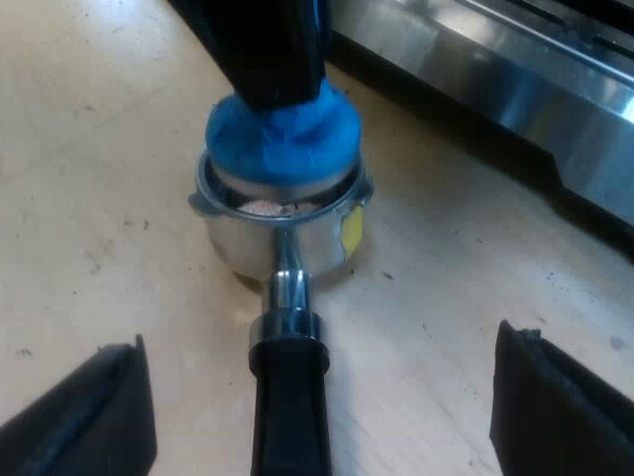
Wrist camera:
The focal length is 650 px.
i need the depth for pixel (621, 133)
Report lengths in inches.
I'd estimate 9.2 inches.
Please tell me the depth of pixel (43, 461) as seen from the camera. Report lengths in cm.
I'd estimate 7.4 centimeters.
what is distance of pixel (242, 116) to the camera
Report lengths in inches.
Looks like 7.9 inches.
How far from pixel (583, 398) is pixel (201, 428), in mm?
Around 148 millimeters, point to point.
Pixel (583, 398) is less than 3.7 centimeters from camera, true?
No.
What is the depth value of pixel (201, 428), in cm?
Estimated at 20.9 centimeters.
